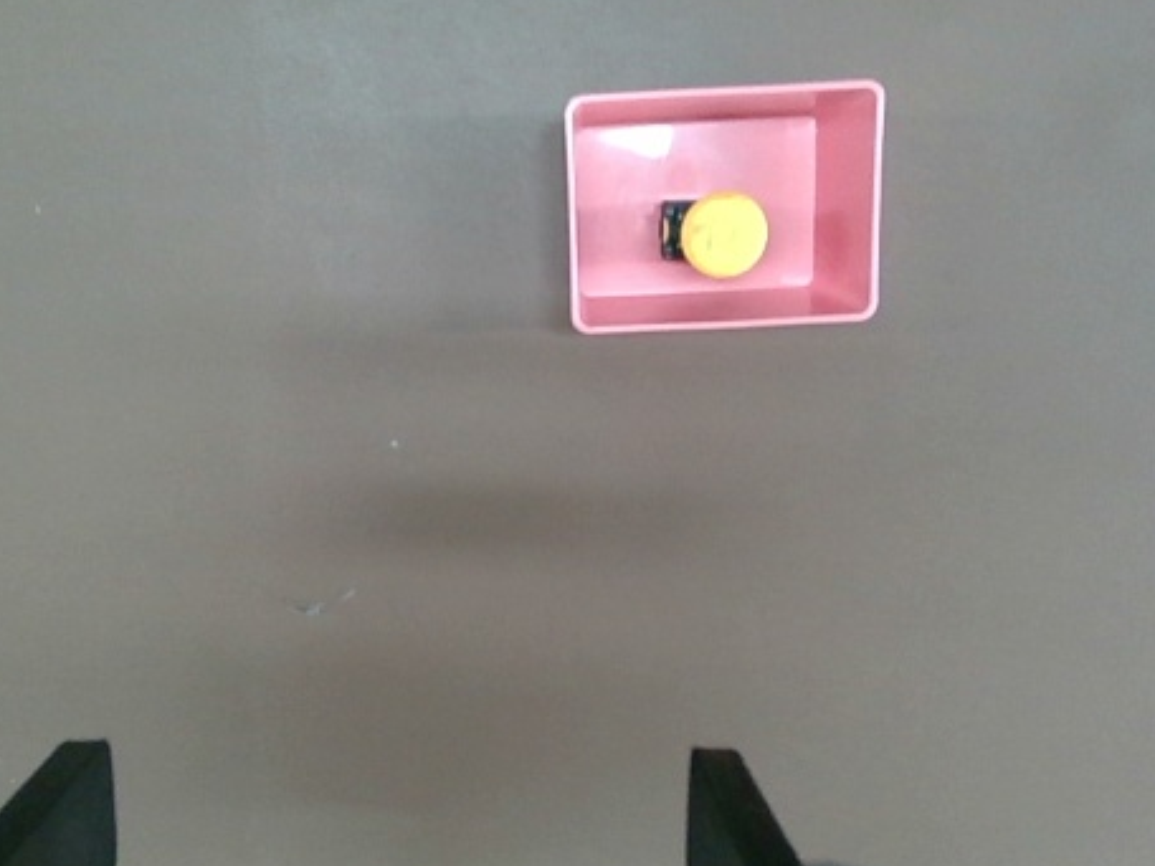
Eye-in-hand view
To pick up the yellow button, how wide is it across in cm? Tell me briefly.
Answer: Just about 3.8 cm.
What distance is there between the pink box at column 791, row 145 and the yellow button at column 725, row 224 in cm? Tell me briefly.
Answer: That's roughly 10.2 cm.
